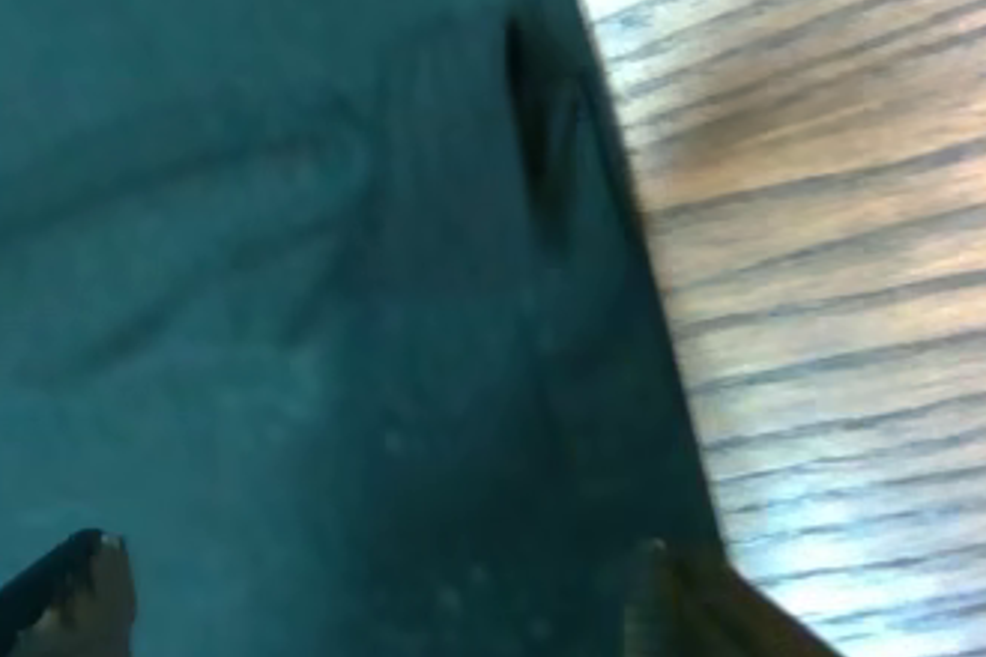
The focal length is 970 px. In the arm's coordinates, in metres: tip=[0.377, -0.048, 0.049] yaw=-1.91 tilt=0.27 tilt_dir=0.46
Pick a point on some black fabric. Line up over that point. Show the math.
Black fabric: pixel (22, 159)
Spot straight below the gripper: (450, 371)
Error right in the image ≈ -0.071 m
Error up in the image ≈ 0.029 m
Image right, in the arm's axes = (cos(yaw), sin(yaw)) = (cos(-1.91), sin(-1.91)) = (-0.333, -0.943)
Image up, in the arm's axes = (-sin(yaw), cos(yaw)) = (0.943, -0.333)
Move = error right × image right + error up × image up = -0.071 × (-0.333, -0.943) + 0.029 × (0.943, -0.333) = (0.051, 0.057) m
Target = tip + move = (0.377, -0.048) + (0.051, 0.057) = (0.428, 0.009) m
Distance to move = √(0.051² + 0.057²) = 0.076 m
Already lined up (within 0.02 m)? 0.076 ≥ 0.02, so no
